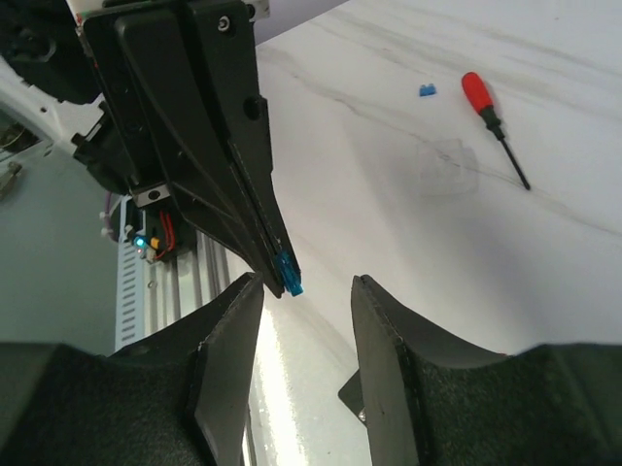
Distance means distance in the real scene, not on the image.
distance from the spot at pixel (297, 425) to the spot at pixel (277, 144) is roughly 35 cm
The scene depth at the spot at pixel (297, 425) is 34 cm.
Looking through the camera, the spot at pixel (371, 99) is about 51 cm away.
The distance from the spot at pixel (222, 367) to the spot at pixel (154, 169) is 14 cm.
